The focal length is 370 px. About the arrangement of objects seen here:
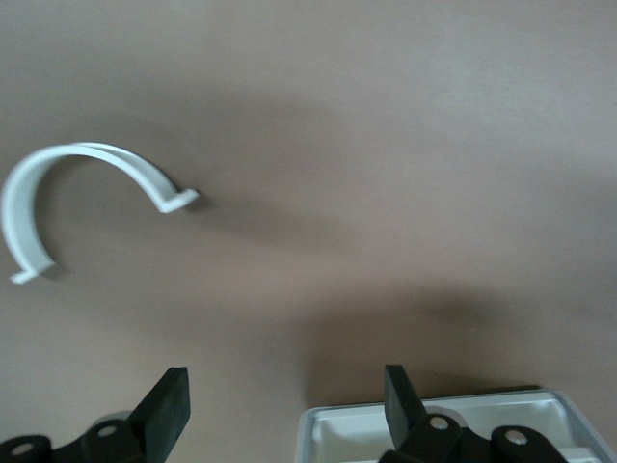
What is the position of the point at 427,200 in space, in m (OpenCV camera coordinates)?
(0.104, -0.032, 0.333)

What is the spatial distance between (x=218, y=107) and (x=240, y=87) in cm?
2.5

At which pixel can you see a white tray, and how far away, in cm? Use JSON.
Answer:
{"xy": [516, 410], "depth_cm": 38.3}

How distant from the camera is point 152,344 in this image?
1.327ft

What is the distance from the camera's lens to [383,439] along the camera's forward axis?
399mm

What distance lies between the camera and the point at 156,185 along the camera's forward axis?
0.322 m

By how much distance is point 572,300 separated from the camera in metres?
0.362

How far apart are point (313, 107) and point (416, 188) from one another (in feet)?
0.373

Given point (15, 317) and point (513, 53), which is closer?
point (513, 53)

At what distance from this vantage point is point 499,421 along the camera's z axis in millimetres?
385

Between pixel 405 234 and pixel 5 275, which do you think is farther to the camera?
pixel 5 275

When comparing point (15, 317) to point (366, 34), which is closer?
point (366, 34)

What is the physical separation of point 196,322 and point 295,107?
0.786 ft

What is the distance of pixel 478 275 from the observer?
357 millimetres

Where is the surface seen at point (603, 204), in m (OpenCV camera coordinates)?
(0.258, -0.027, 0.327)

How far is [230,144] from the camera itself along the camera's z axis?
32.4cm

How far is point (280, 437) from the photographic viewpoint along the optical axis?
44.6 centimetres

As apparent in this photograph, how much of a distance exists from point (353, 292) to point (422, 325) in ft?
0.265
